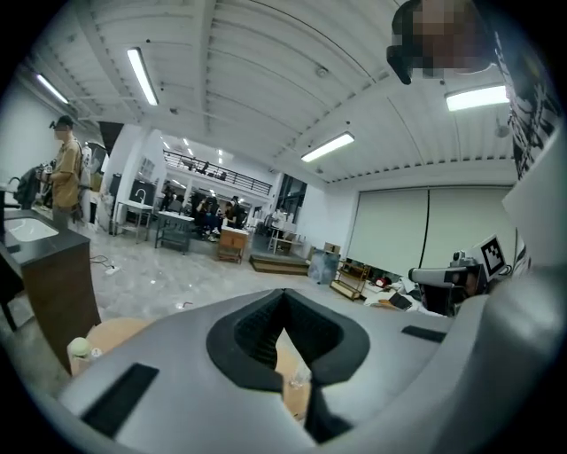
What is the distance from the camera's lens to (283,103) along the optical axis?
159.3 centimetres

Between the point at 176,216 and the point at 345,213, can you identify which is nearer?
the point at 176,216

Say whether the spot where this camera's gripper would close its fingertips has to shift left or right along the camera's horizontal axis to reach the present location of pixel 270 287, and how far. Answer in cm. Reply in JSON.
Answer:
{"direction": "left", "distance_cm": 19.7}

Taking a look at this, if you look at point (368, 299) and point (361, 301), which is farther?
point (361, 301)

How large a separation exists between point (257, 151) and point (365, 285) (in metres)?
4.068

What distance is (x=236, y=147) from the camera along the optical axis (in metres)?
2.921

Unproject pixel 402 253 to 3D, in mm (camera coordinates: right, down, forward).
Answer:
(2454, 561, 2127)

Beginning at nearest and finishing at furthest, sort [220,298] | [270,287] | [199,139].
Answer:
[220,298] < [270,287] < [199,139]

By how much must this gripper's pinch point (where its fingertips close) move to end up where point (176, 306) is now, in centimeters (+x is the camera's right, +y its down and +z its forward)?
(-112.5, 81.4, 97.2)

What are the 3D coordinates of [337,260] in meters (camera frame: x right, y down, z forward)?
(1.419, 0.873, 3.141)

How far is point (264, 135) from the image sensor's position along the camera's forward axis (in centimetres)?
247.1

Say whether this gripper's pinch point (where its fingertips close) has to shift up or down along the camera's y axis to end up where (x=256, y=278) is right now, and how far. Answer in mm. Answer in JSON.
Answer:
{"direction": "down", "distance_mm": 994}

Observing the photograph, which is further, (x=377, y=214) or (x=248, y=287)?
(x=377, y=214)

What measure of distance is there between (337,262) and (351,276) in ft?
1.690

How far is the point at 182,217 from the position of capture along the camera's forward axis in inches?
97.50

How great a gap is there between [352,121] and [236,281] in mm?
3180

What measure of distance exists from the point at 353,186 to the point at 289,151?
6.405ft

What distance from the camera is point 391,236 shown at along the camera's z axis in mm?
2421

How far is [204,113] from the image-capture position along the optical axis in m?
1.693

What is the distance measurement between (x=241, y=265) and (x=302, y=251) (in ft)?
7.767

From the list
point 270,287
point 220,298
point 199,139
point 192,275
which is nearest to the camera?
point 220,298

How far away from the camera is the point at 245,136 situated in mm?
2695

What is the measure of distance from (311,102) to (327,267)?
3245mm

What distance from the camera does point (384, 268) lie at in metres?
2.416

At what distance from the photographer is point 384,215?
2643 millimetres

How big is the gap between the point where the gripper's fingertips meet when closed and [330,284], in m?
3.365

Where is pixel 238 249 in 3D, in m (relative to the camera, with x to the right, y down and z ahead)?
(-1.034, 0.589, 3.142)
